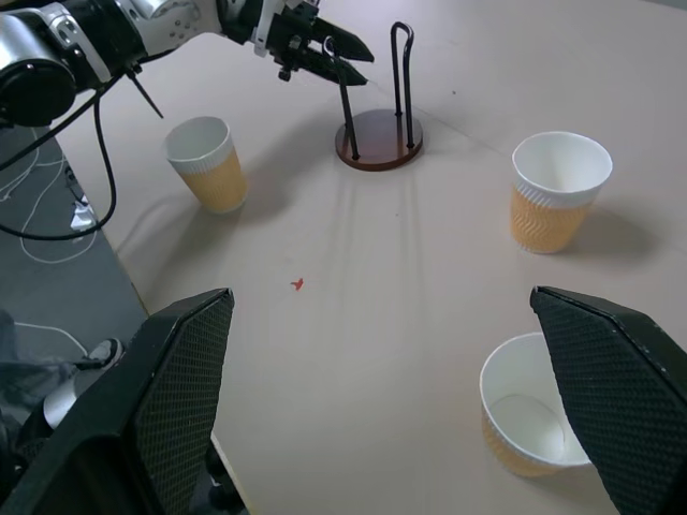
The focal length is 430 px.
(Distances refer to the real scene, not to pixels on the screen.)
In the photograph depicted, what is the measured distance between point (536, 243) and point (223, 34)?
36.5 cm

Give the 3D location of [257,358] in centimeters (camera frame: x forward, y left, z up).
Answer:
(35.8, 6.7, -8.4)

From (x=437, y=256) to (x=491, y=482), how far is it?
18.9 centimetres

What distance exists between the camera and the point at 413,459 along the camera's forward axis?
0.293 m

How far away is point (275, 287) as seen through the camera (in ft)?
1.313

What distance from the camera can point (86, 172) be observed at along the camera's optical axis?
563mm

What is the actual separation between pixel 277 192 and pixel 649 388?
44.2 cm

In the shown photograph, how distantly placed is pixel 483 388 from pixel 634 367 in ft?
0.584

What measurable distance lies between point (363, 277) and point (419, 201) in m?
0.109

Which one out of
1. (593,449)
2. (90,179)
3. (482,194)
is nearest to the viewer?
(593,449)

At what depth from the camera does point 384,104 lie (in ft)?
1.808

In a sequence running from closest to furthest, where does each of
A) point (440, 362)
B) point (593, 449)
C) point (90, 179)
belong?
point (593, 449)
point (440, 362)
point (90, 179)

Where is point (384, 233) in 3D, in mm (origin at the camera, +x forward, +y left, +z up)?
(419, -47, 26)

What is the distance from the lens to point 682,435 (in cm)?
6.0

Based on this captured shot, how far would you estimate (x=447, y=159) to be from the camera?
1.541 ft

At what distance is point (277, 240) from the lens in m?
0.434

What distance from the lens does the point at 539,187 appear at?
1.048 ft

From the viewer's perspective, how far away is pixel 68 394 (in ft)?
1.640

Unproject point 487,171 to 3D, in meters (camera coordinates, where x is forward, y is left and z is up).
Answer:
(0.449, -0.161, 0.094)

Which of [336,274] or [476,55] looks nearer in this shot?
[336,274]

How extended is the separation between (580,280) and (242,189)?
346 mm

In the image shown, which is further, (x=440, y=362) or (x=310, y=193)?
(x=310, y=193)
